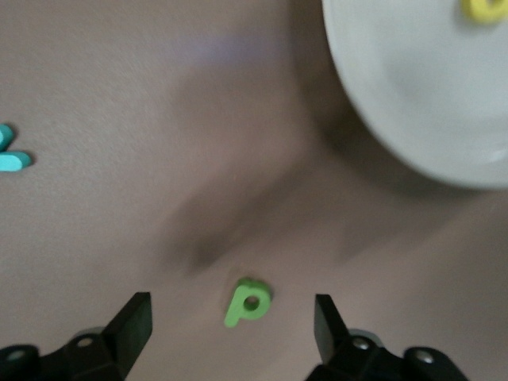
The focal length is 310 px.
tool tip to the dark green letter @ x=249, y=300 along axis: 3.4 cm
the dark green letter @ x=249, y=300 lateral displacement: right 0.7 cm
